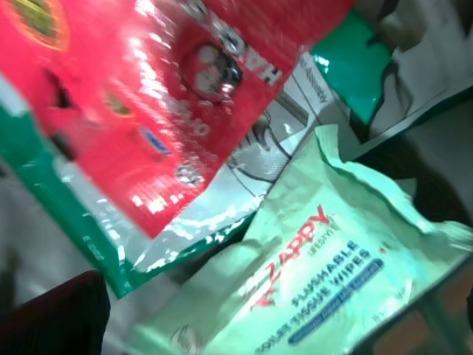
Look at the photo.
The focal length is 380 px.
please estimate depth for the packet at (341,253)
A: 134 mm
B: 20 mm
C: 38 mm
D: 71 mm

A: 134 mm

How big is the sideways gap from the hand to the packet at (341,253), and which way?
A: left by 21 mm
B: right by 21 mm

B: right by 21 mm

